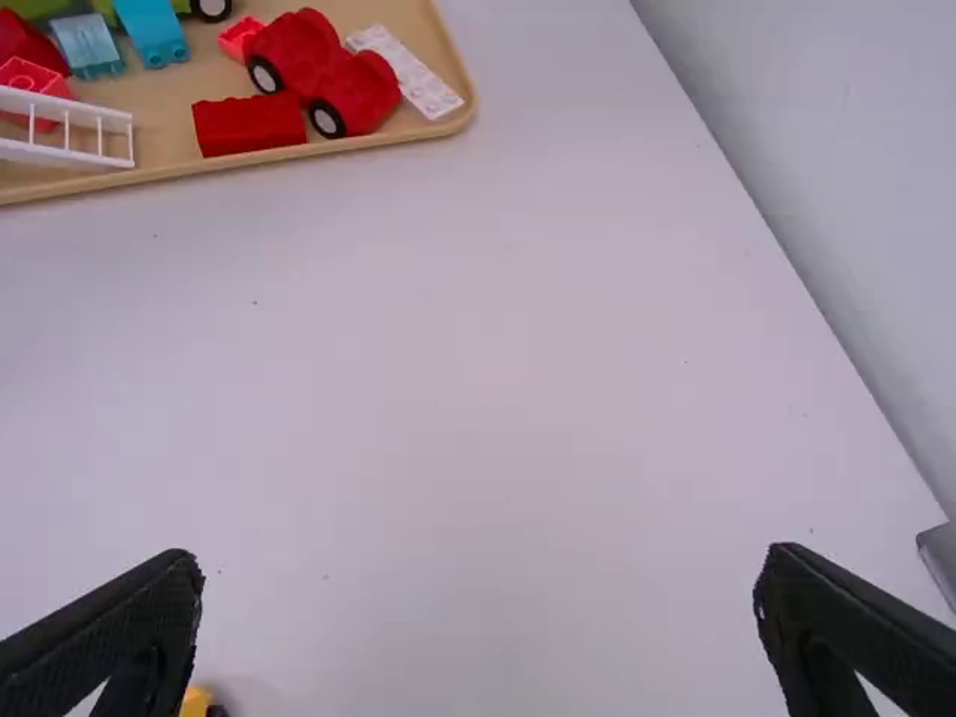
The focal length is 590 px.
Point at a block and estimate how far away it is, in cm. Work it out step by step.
Position in the image: (84, 36)
Edge pixels: (66, 57), (111, 34)
Apparent size = √((111 - 66)² + (57 - 34)²) = 51 px
True size ≈ 3.1 cm
Distance = focal length · true size / apparent size = 590 · 3.1 / 51 = 35.9 cm
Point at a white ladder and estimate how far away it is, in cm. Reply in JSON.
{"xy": [38, 105], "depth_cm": 32.9}
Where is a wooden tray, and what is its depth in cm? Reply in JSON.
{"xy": [157, 96], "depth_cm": 38.1}
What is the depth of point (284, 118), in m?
0.363
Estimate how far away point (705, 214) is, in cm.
41.1
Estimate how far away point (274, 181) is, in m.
0.369
